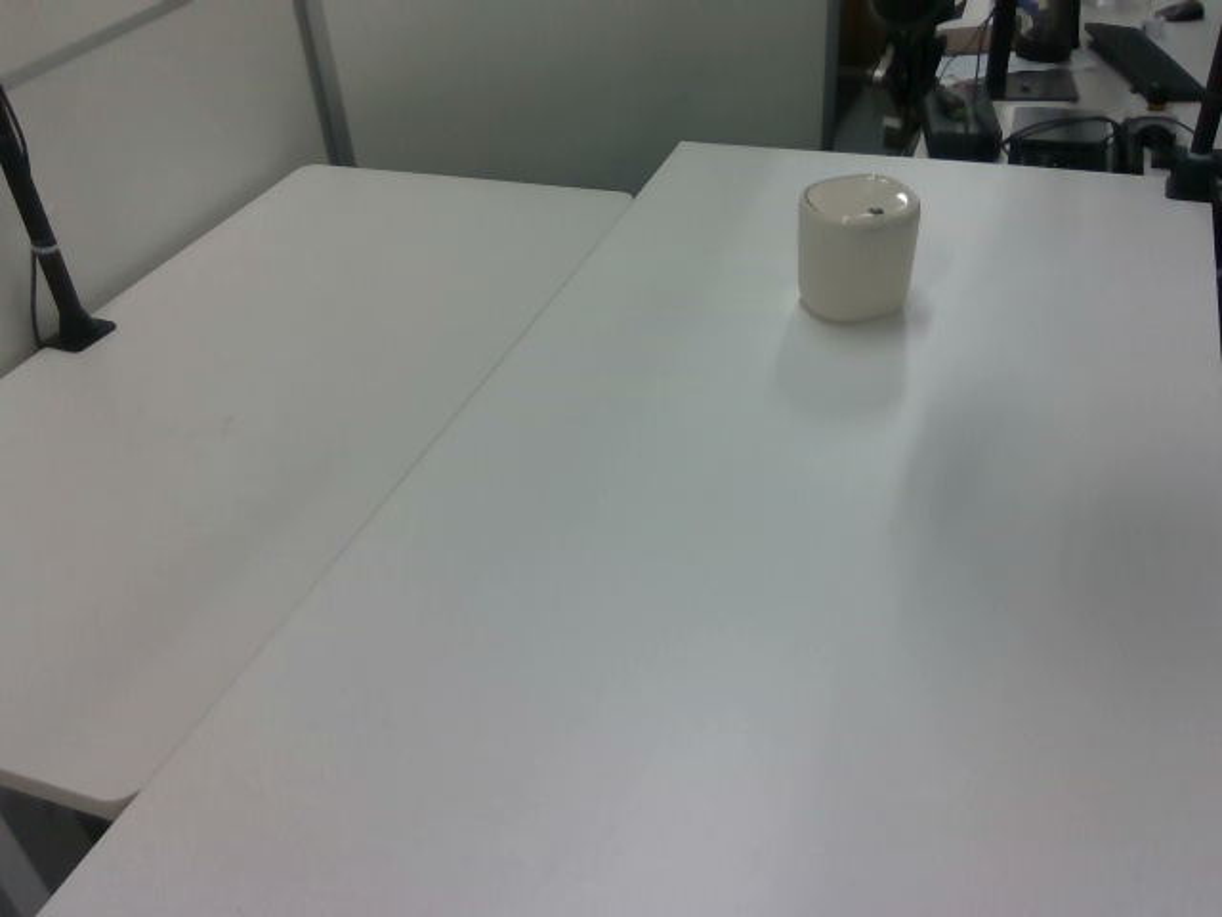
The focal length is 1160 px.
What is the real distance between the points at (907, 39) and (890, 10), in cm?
3.2
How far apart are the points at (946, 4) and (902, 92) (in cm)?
8.8
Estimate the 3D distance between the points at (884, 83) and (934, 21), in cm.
6.5
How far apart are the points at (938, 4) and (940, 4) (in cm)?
0.3
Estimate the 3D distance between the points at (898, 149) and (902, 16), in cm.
14.2
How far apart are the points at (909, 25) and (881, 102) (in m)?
0.071
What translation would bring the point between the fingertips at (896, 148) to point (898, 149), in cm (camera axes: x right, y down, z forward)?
0.0, 0.4, -0.8
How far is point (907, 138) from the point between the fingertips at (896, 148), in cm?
1.5
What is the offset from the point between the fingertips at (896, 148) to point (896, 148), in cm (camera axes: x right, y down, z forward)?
-0.4, 0.4, -1.5
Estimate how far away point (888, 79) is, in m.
1.041
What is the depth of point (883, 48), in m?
1.048
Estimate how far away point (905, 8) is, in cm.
101.8
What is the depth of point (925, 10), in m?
1.017
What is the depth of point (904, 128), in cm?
111.5
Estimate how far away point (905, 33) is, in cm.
103.9
